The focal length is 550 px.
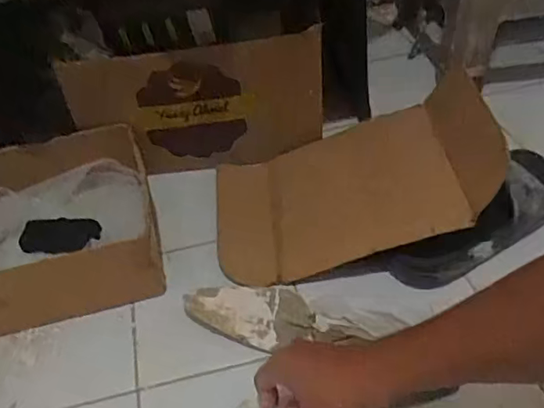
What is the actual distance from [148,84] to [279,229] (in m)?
0.314

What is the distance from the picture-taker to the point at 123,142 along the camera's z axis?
805 mm

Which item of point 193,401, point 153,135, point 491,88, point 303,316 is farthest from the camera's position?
point 491,88

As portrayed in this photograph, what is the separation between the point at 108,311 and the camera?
26.26 inches

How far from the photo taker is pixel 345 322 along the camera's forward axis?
583mm

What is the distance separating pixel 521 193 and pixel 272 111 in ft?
1.182

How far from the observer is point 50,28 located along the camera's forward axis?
0.707 meters

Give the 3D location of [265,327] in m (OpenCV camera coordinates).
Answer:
(-0.007, 0.142, 0.629)

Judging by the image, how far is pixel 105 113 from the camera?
80.2 cm

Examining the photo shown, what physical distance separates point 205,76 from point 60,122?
23.1cm

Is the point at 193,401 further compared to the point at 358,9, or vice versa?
the point at 358,9

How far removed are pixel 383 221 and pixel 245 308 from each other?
1.148ft

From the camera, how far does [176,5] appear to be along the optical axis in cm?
72.3

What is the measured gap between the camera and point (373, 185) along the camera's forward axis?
0.878 m

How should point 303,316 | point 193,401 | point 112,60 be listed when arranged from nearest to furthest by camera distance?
1. point 193,401
2. point 303,316
3. point 112,60

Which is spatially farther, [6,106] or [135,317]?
[6,106]

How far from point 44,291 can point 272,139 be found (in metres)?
0.403

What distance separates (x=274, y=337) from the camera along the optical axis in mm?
619

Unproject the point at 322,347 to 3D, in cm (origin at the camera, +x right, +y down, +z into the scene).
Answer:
(4.6, 13.0, 49.9)

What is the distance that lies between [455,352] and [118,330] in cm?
40.6

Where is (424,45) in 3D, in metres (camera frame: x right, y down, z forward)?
(0.303, -0.316, 1.103)

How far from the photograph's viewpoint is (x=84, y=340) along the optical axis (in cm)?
64.7
